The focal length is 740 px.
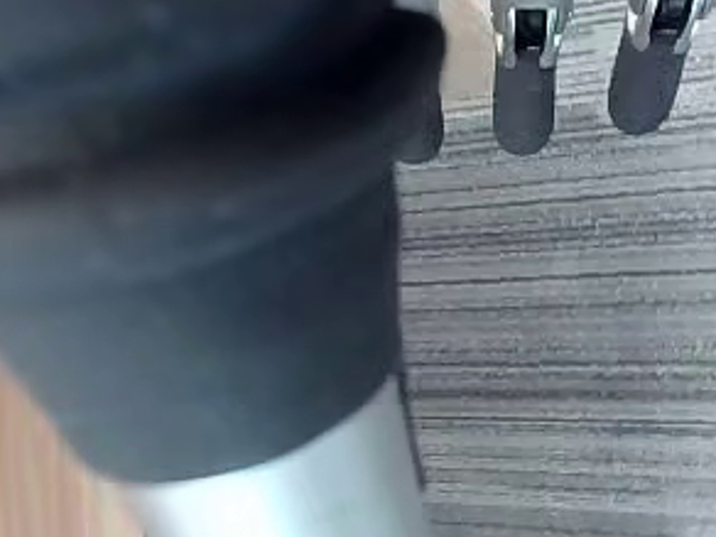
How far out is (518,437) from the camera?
0.599 m

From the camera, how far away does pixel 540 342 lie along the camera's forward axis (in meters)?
0.593

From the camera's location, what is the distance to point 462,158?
2.052ft

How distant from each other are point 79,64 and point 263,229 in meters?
0.014

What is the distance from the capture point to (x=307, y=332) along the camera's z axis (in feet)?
0.181

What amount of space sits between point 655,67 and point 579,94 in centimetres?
45.3

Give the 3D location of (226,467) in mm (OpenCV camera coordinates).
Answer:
(-10, 15, 58)

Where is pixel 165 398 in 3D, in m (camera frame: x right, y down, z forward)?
(-0.014, 0.009, 0.054)

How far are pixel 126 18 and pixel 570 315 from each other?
57.0 cm

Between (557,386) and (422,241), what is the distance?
0.554ft

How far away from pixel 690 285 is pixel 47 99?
56.4 centimetres

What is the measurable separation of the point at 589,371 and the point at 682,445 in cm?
9.0

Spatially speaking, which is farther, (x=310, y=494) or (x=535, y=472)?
(x=535, y=472)

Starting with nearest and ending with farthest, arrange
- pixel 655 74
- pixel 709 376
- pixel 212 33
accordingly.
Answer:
pixel 212 33 < pixel 655 74 < pixel 709 376

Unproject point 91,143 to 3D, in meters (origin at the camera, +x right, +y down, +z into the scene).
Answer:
(-0.016, -0.007, 0.046)

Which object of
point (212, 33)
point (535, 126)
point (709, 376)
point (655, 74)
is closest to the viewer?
point (212, 33)

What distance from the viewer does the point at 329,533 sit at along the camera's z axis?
61 millimetres

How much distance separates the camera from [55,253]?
4.7cm

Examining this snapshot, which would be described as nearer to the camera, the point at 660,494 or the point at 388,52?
the point at 388,52

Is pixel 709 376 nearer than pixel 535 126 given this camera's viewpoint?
No

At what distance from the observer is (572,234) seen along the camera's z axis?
58.2 cm

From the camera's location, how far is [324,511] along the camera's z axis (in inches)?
2.37

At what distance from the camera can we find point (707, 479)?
0.533 m
